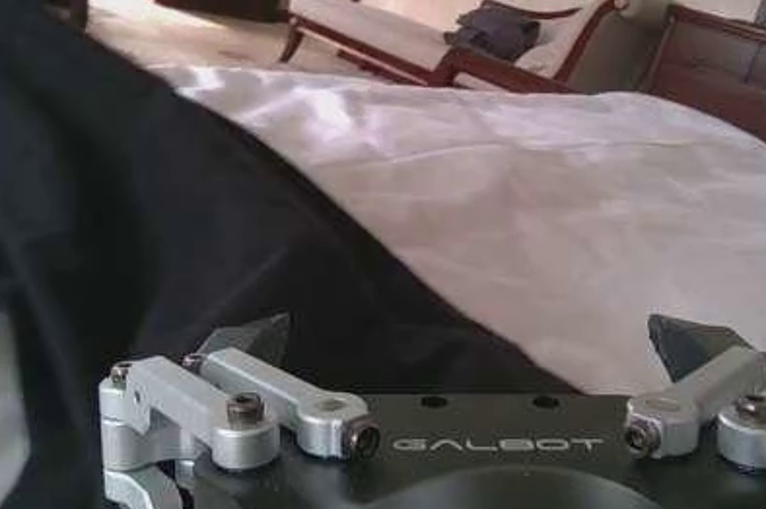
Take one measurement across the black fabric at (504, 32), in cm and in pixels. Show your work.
Physical span ≈ 38.6 cm
Opposite edges: (458, 19), (535, 41)
Span in pixels = √((535 - 458)² + (41 - 19)²) = 80 px
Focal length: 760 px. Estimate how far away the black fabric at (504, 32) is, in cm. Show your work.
Distance = focal length · physical span / span in pixels = 760 · 38.6 / 80 = 366.7 cm
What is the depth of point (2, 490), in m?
0.21
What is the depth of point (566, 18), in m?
3.70
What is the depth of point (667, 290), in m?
0.52
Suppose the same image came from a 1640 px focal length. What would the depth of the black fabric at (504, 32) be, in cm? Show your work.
Distance = focal length · physical span / span in pixels = 1640 · 38.6 / 80 = 791.3 cm
